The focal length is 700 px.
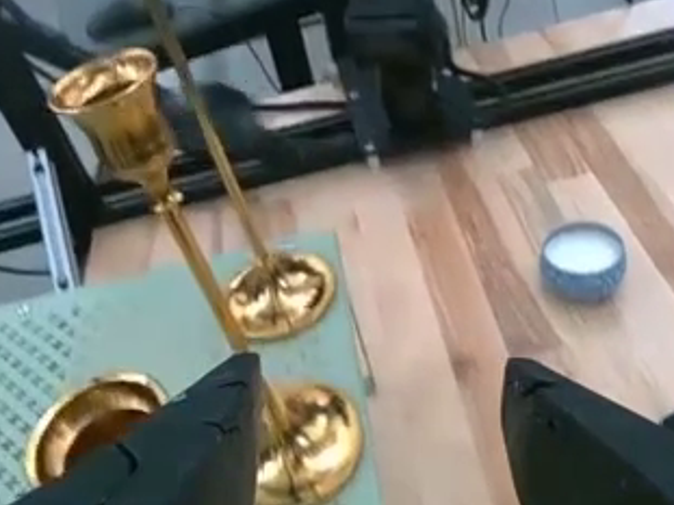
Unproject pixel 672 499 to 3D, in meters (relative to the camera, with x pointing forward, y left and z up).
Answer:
(0.064, -0.030, -0.022)

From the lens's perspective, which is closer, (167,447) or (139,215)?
(167,447)

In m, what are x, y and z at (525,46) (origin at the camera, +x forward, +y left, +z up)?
(0.831, -0.220, 0.242)

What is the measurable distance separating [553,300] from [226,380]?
489 millimetres

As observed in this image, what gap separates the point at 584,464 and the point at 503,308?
0.482 meters

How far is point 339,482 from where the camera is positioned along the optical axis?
0.297 meters

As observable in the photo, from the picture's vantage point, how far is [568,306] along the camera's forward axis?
0.538 meters

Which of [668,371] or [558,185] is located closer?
[668,371]

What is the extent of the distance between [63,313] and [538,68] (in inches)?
22.33

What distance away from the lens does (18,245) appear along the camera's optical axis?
758 mm

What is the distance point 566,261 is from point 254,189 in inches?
13.54

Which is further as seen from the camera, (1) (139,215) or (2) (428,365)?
(1) (139,215)

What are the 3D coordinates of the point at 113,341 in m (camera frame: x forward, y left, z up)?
(0.396, 0.128, -0.051)

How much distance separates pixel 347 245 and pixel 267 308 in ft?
0.902

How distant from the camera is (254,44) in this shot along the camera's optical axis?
1001 millimetres

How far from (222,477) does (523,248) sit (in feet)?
1.776

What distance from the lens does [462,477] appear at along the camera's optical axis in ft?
1.486

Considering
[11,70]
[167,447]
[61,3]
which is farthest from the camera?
[61,3]

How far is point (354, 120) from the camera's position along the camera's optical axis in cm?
74.8

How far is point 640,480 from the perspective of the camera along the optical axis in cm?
6.8

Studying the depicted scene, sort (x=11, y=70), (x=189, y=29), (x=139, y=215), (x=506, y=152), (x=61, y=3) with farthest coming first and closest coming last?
1. (x=61, y=3)
2. (x=189, y=29)
3. (x=139, y=215)
4. (x=506, y=152)
5. (x=11, y=70)

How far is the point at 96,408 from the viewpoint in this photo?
6.06 inches

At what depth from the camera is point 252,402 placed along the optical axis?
9.5cm
